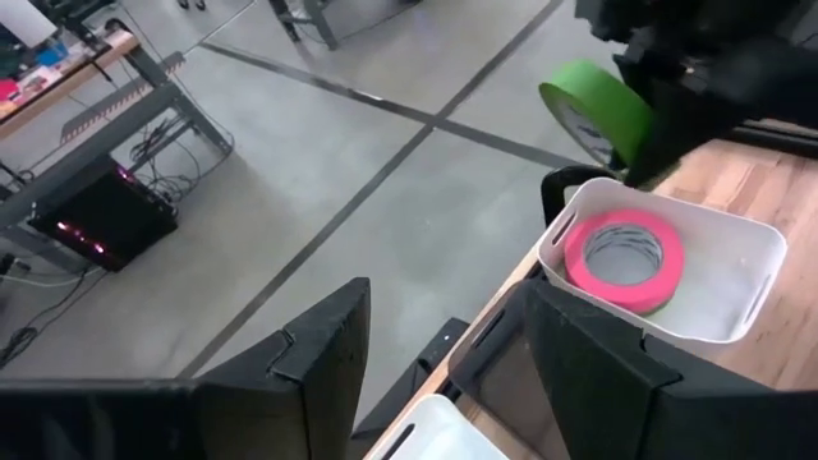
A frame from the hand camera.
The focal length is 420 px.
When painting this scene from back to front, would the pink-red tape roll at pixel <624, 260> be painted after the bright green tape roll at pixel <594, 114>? no
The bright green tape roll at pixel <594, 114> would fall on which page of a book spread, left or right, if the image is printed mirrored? left
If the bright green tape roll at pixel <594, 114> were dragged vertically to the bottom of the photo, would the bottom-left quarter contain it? no
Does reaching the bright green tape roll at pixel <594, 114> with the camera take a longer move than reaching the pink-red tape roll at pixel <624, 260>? no
